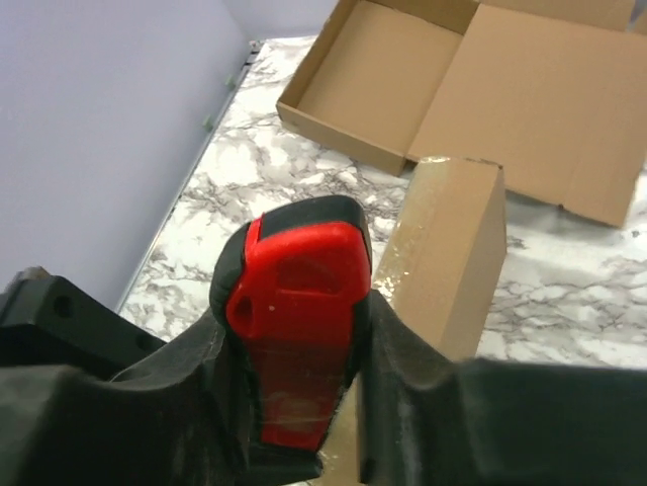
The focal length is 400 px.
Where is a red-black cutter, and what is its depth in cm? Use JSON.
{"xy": [293, 272], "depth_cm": 8.3}
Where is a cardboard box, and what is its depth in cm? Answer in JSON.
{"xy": [527, 85], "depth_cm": 48.1}
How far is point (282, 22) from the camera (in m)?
0.75
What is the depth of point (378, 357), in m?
0.08
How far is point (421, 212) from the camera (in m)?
0.30
